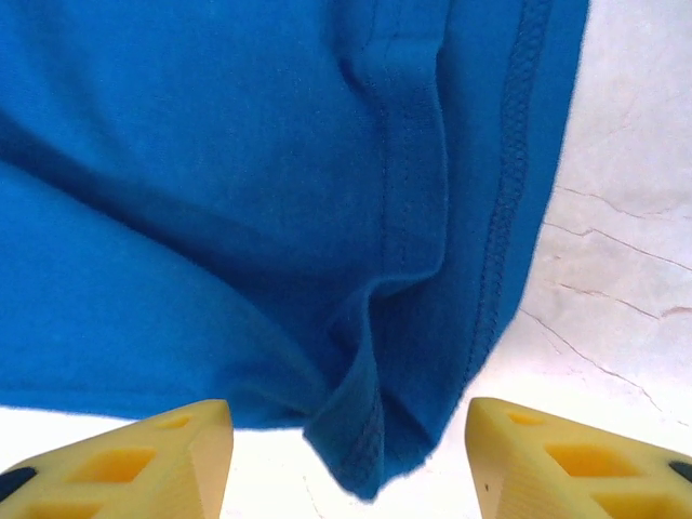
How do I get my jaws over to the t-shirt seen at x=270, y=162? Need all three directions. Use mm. 20 to the left, then 46 up, then 45 forward
